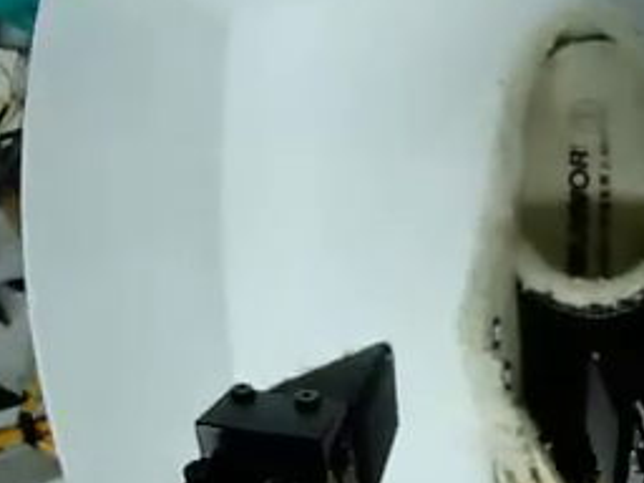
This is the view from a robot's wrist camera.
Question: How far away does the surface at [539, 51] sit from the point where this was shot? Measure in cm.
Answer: It's about 18.7 cm away.

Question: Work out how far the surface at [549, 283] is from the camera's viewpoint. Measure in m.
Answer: Depth: 0.157 m.

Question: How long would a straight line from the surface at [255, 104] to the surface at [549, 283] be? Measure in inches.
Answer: ~8.6 in

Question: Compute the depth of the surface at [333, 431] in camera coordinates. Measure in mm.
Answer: It's roughly 85 mm from the lens.

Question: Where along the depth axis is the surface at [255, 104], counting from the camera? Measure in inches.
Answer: Depth: 12.5 in.

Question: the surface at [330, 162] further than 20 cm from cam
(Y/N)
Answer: Y

